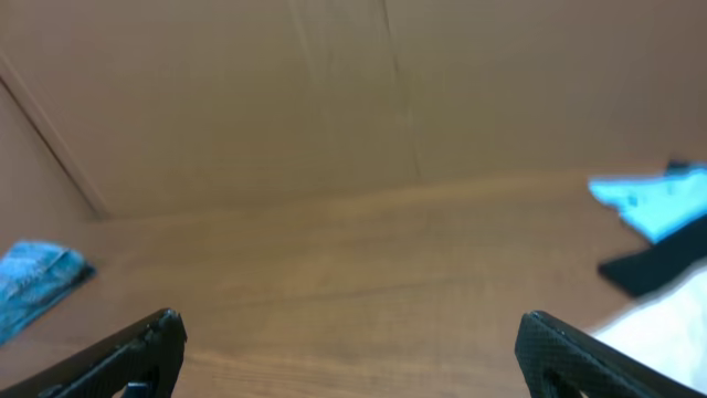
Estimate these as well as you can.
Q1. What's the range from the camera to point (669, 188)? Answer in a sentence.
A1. The depth is 412 millimeters.

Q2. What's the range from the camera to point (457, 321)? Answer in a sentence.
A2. The depth is 352 millimeters.

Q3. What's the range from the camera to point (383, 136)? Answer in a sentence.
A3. The depth is 622 millimeters.

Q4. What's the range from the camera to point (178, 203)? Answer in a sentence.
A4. The depth is 833 millimeters.

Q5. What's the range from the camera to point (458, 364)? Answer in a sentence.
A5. The depth is 310 millimeters.

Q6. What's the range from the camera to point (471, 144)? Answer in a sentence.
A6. The depth is 590 millimeters.

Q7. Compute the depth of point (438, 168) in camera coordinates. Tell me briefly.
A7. 625 millimeters from the camera.

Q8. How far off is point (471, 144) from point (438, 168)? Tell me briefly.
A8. Around 69 millimeters, point to point.

